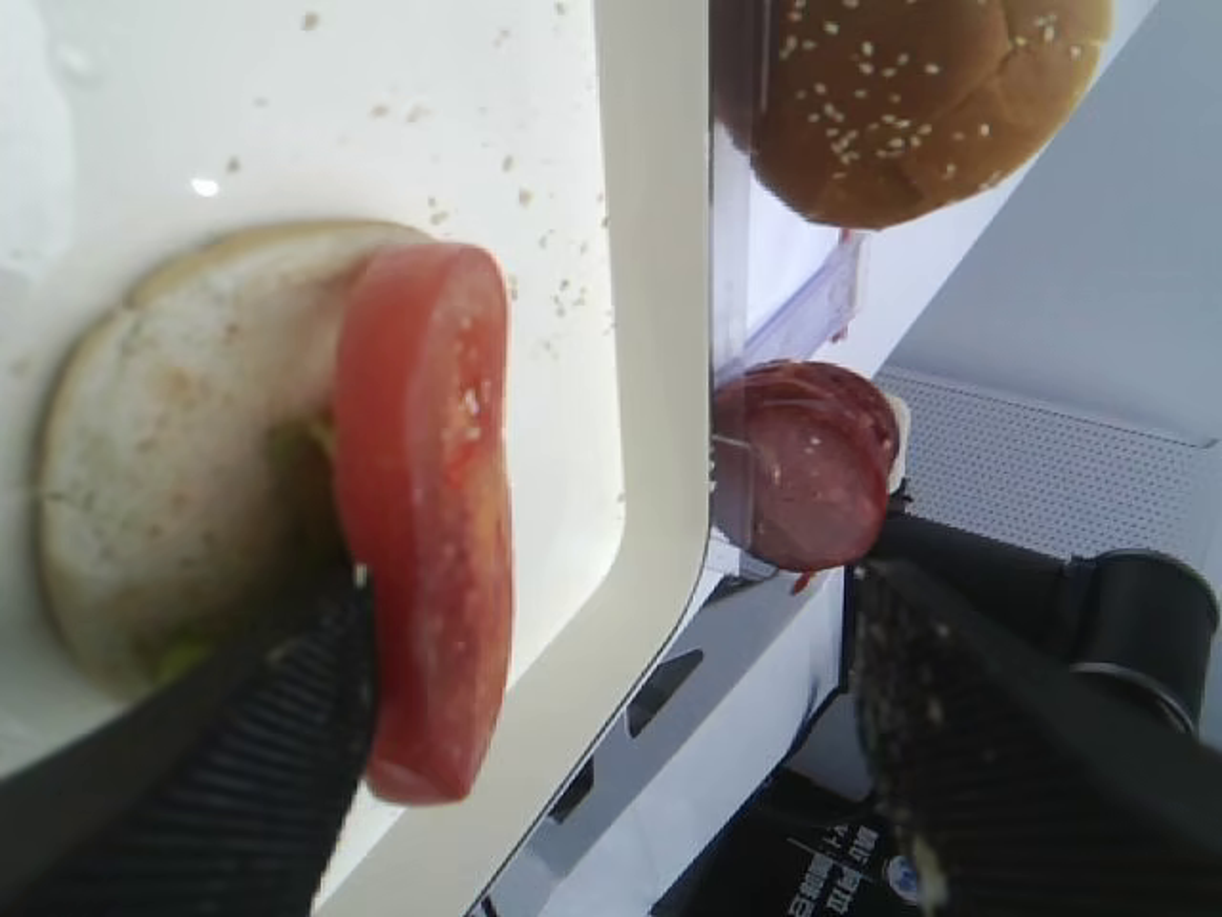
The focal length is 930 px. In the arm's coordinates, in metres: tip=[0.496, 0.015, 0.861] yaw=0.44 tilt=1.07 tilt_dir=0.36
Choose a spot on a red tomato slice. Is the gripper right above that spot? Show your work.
Red tomato slice: at (422, 488)
Spot straight below the gripper: (442, 569)
Error right in the picture ≈ -0.002 m
Error up in the picture ≈ 0.014 m
Picture right, in the arm's axes = (cos(yaw), sin(yaw)) = (cos(0.44), sin(0.44)) = (0.905, 0.426)
Picture up, in the arm's axes = (-sin(yaw), cos(yaw)) = (-0.426, 0.905)
Move = error right × picture right + error up × picture up = -0.002 × (0.905, 0.426) + 0.014 × (-0.426, 0.905) = (-0.008, 0.012) m
Goal = tip + move = (0.496, 0.015) + (-0.008, 0.012) = (0.488, 0.027) m
Length of the move = √((-0.008)² + 0.012²) = 0.014 m
Lined up (within 0.02 m)? 0.014 < 0.02, so yes
